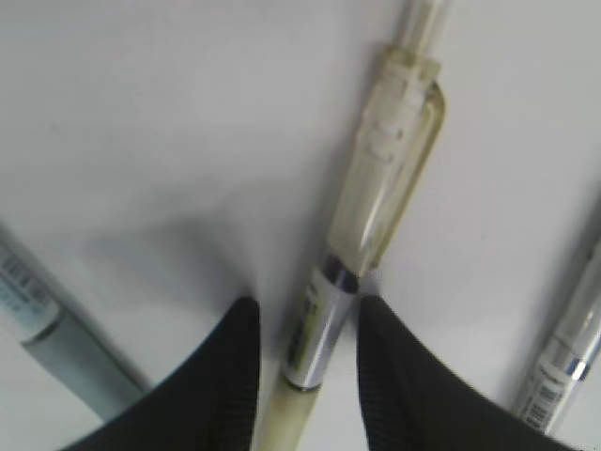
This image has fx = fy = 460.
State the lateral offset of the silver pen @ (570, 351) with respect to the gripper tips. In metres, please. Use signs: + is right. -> 0.065
